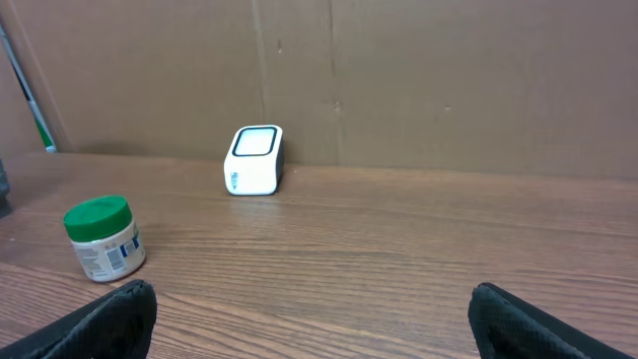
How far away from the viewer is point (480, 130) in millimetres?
566

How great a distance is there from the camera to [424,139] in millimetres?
599

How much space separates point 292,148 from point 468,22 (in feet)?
1.249

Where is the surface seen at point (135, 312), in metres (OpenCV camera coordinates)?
(-0.048, 0.035, 0.085)

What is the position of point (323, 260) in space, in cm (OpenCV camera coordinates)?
(0.5, 9.9, 40.4)

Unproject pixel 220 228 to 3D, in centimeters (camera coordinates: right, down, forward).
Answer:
(-14.5, 7.2, 48.3)

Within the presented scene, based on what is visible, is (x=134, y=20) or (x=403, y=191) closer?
(x=403, y=191)

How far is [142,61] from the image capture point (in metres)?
0.702

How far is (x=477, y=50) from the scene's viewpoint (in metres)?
0.515

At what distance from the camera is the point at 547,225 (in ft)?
1.441

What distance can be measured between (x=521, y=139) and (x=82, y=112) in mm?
985

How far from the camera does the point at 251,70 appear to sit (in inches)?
25.11

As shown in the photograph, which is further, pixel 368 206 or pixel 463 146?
pixel 463 146

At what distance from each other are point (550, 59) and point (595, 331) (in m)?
0.387

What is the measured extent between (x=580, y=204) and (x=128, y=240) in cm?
61.8

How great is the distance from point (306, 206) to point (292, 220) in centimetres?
4.5

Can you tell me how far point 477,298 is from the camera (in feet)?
0.302

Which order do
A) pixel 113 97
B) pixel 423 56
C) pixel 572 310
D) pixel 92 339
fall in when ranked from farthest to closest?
1. pixel 113 97
2. pixel 423 56
3. pixel 572 310
4. pixel 92 339

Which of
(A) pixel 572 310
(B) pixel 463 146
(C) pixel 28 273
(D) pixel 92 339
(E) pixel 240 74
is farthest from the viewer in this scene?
(E) pixel 240 74

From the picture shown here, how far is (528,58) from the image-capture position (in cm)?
50.1

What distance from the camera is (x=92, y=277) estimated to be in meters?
0.386

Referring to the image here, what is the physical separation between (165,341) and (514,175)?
22.88 inches

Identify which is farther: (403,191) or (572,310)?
(403,191)
